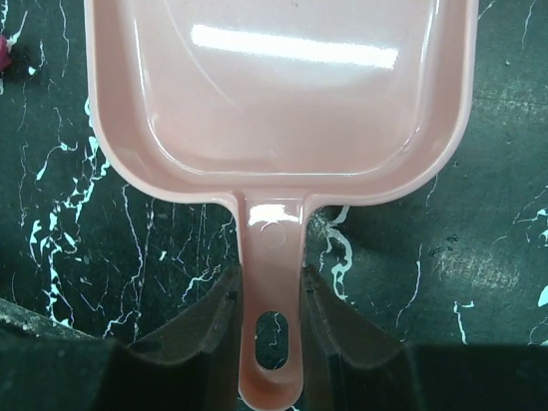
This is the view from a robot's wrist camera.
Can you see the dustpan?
Yes
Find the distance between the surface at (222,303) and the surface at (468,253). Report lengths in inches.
approx 7 inches
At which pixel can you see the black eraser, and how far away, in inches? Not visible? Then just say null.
null
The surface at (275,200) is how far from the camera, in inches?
It's about 6 inches away.
